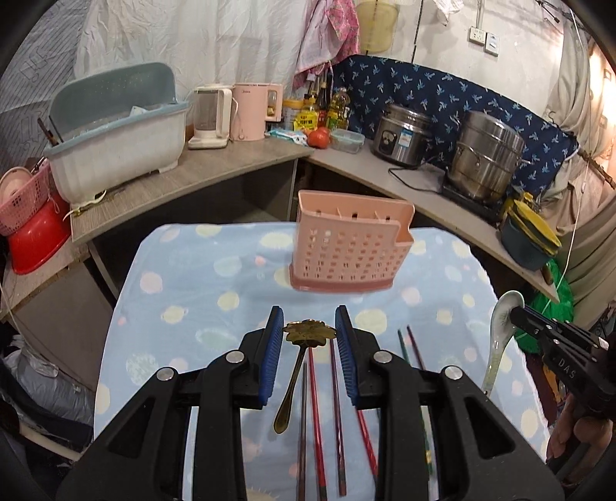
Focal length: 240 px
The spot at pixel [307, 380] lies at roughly 27.2 cm from the camera.
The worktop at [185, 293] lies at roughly 33.8 cm from the camera.
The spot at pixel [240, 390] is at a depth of 6.5 cm.
